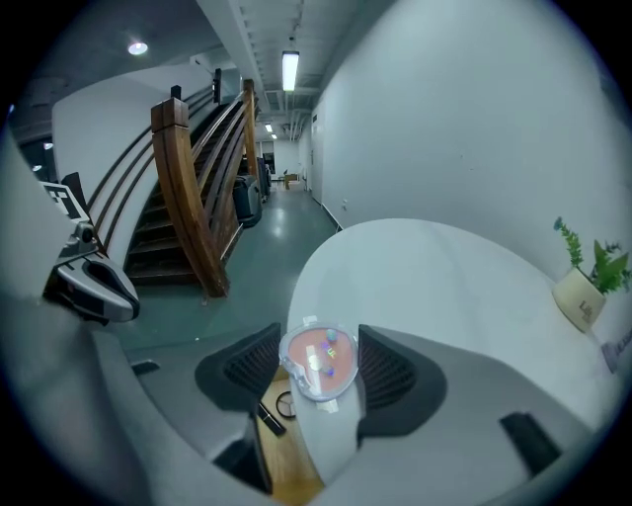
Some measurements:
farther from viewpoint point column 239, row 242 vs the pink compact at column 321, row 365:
point column 239, row 242
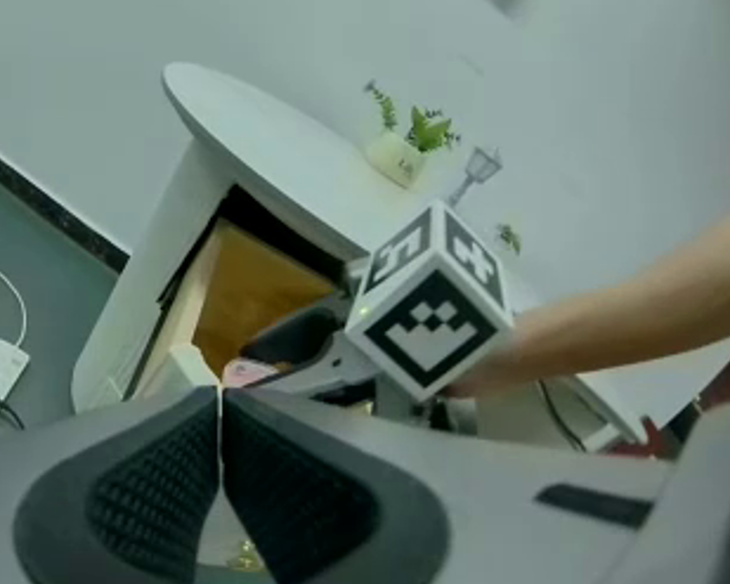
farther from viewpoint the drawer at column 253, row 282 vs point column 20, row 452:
the drawer at column 253, row 282
